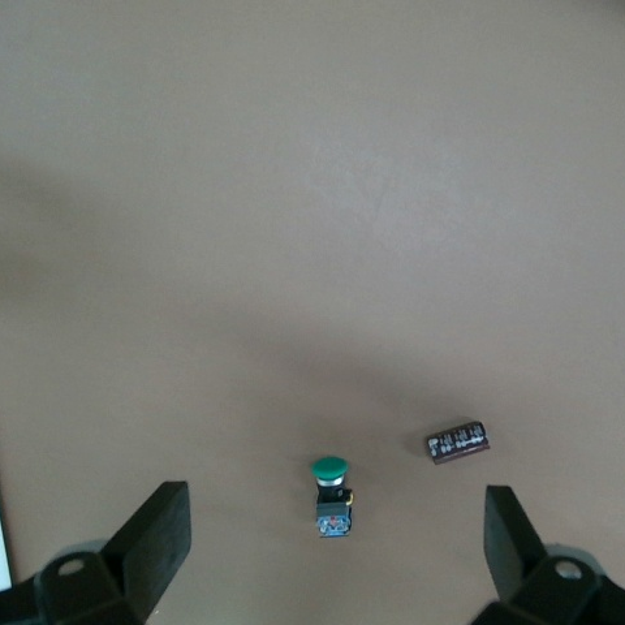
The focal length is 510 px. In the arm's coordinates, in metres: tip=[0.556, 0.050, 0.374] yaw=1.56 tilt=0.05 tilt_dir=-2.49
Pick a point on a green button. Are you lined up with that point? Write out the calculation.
Green button: pixel (330, 468)
Spot straight below the gripper: (372, 341)
Offset right in the picture ≈ -0.046 m
Offset up in the picture ≈ -0.132 m
Picture right, in the arm's axes = (cos(yaw), sin(yaw)) = (cos(1.56), sin(1.56)) = (0.011, 1.000)
Picture up, in the arm's axes = (-sin(yaw), cos(yaw)) = (-1.000, 0.011)
Move = offset right · picture right + offset up · picture up = -0.046 · (0.011, 1.000) + (-0.132) · (-1.000, 0.011) = (0.131, -0.047) m
Target = tip + move = (0.556, 0.050) + (0.131, -0.047) = (0.687, 0.003) m
Length of the move = √(0.131² + (-0.047)²) = 0.139 m
Lined up (within 0.02 m)? 0.139 ≥ 0.02, so no
